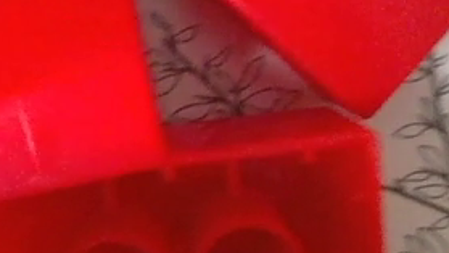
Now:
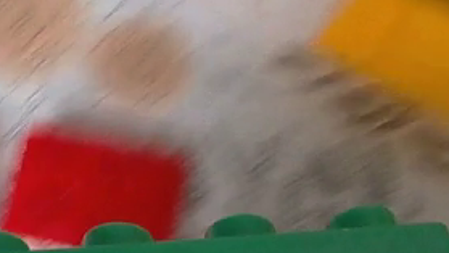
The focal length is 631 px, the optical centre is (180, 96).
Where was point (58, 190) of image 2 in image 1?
out of view
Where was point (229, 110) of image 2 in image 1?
out of view
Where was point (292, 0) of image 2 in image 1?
out of view
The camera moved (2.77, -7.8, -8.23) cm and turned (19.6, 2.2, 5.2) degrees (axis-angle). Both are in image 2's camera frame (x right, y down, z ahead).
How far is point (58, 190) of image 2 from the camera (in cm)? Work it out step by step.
In image 1: out of view, so can't triangulate
Depth by eye ≈ 16.8 cm
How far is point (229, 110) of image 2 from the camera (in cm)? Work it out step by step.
In image 1: out of view, so can't triangulate
Depth by eye ≈ 19.5 cm
